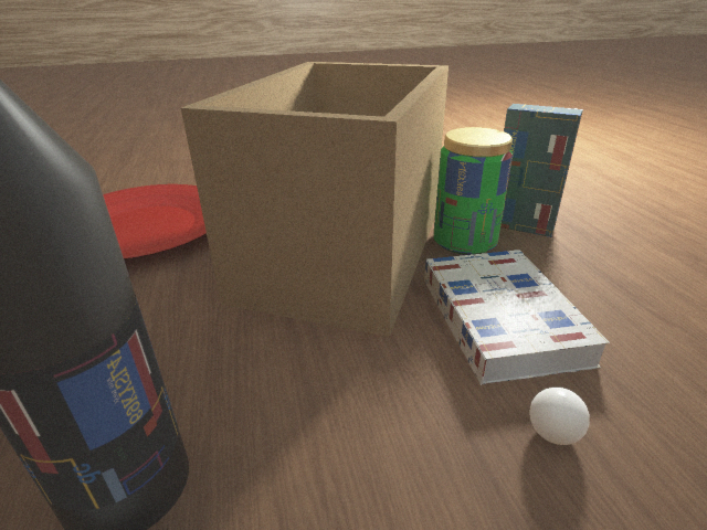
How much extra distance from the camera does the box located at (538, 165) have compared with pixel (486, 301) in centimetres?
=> approximately 14.4 cm
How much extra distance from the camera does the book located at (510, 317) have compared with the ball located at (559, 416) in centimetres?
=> approximately 10.9 cm
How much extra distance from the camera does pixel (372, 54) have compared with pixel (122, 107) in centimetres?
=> approximately 99.5 cm
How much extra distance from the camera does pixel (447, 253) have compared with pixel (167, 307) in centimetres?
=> approximately 9.5 cm
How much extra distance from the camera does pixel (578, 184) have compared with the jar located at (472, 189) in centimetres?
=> approximately 26.0 cm
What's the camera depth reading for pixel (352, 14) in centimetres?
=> approximately 246.7 cm
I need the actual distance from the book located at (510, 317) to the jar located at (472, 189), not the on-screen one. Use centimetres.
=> approximately 18.3 cm
